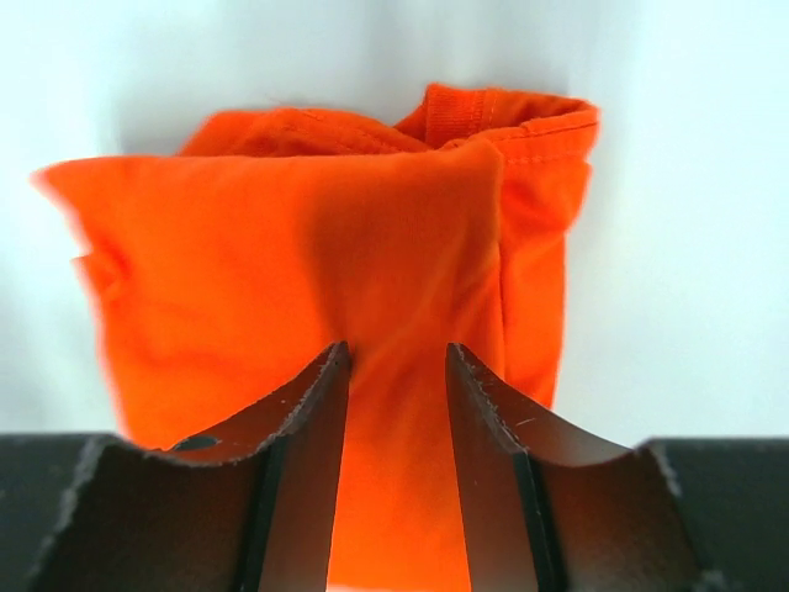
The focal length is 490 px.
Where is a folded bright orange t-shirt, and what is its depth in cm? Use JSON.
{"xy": [271, 247], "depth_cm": 16.2}
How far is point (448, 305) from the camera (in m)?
0.161
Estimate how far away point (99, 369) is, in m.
0.248
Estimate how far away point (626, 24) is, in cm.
17.3
